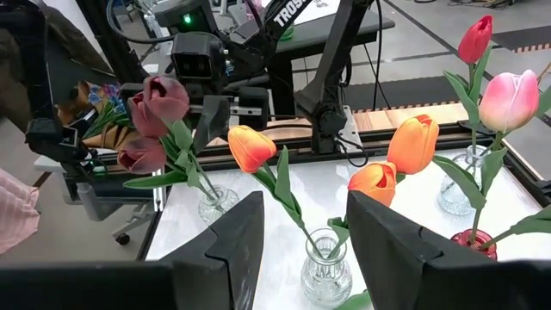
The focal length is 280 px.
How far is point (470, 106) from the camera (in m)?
0.375
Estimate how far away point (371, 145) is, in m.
0.666
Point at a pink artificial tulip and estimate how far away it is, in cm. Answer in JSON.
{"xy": [508, 108], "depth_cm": 20.1}
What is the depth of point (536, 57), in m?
2.583
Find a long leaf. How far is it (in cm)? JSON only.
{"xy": [460, 176], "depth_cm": 25.7}
